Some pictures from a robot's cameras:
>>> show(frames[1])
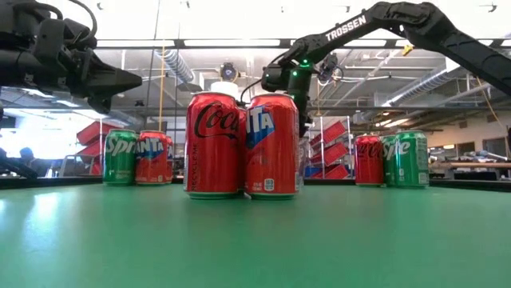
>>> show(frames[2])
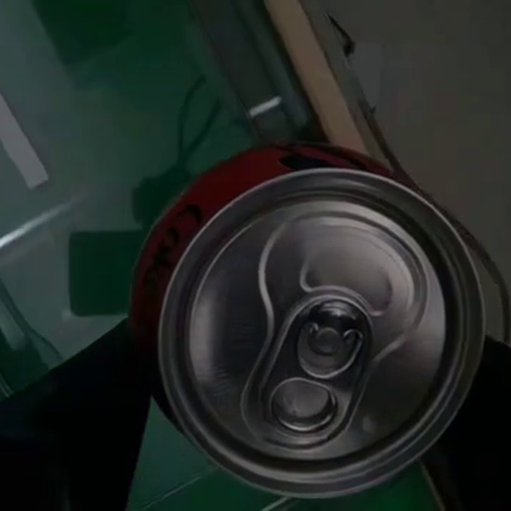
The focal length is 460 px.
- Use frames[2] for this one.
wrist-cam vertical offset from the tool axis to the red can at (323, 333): Up: 17 millimetres.
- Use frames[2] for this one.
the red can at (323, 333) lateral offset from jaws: Right: 4 millimetres.
